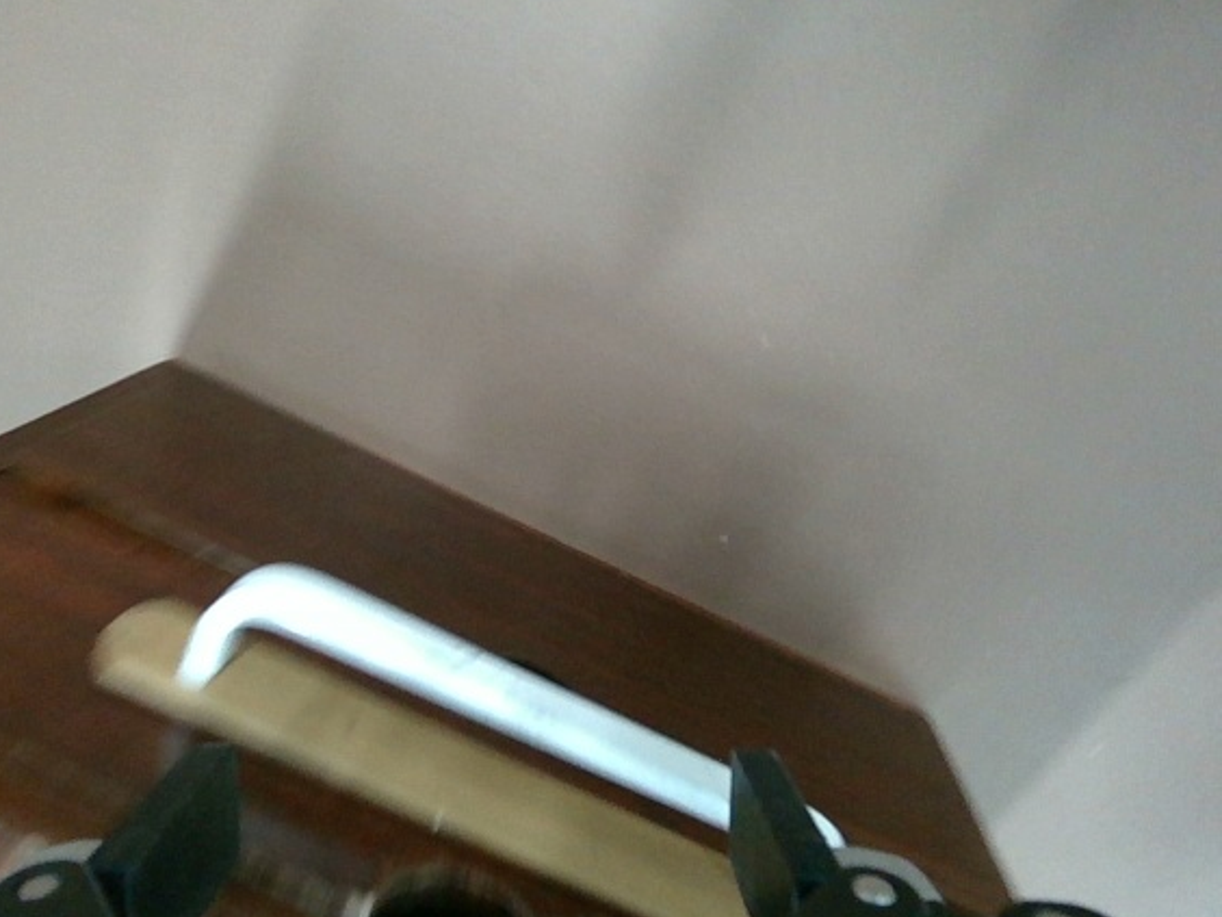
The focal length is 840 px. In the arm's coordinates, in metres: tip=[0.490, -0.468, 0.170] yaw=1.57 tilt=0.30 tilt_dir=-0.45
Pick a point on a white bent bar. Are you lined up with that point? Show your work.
White bent bar: pixel (291, 601)
Spot straight below the gripper: (502, 718)
Offset right in the image ≈ -0.047 m
Offset up in the image ≈ 0.026 m
Image right, in the arm's axes = (cos(yaw), sin(yaw)) = (cos(1.57), sin(1.57)) = (0.001, 1.000)
Image up, in the arm's axes = (-sin(yaw), cos(yaw)) = (-1.000, 0.001)
Move = offset right × image right + offset up × image up = -0.047 × (0.001, 1.000) + 0.026 × (-1.000, 0.001) = (-0.026, -0.047) m
Goal = tip + move = (0.490, -0.468) + (-0.026, -0.047) = (0.464, -0.515) m
Distance to move = √((-0.026)² + (-0.047)²) = 0.054 m
Lined up (within 0.02 m)? 0.054 ≥ 0.02, so no
